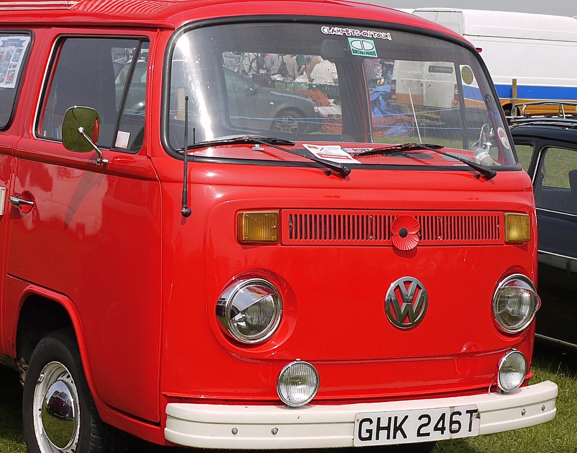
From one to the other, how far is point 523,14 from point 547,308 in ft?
68.6

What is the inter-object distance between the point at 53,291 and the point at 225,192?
45.3 inches

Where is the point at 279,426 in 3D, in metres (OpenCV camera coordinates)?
(-0.04, 0.78, 4.34)

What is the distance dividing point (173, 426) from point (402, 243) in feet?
3.98

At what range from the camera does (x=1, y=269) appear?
5437mm

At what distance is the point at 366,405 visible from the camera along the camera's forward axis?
4.54 meters

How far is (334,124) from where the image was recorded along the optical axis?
200 inches

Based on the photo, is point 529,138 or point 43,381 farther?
point 529,138

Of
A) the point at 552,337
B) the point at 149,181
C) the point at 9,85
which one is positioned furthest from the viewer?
the point at 552,337

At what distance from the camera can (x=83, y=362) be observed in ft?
15.8

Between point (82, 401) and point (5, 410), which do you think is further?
point (5, 410)

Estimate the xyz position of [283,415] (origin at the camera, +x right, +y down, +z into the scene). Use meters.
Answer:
(-0.02, 0.74, 4.34)

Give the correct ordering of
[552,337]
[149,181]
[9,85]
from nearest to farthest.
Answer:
1. [149,181]
2. [9,85]
3. [552,337]

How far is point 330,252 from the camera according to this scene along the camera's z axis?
14.8 feet

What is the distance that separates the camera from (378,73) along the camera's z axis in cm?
523

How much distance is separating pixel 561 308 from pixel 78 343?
4086 millimetres

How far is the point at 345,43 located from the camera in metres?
5.10

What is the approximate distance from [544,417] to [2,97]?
3119 mm

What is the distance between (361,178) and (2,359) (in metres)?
2.24

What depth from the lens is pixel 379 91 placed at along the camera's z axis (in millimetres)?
5253

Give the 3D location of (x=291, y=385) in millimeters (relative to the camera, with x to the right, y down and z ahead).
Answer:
(12, 641, 4463)

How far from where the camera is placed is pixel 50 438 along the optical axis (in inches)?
204
